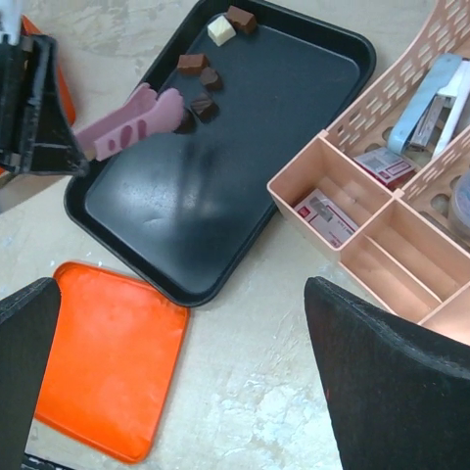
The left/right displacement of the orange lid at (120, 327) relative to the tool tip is 3 in left.
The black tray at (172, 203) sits 14 in from the gripper's fingertips.
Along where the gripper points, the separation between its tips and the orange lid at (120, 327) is 6 in.
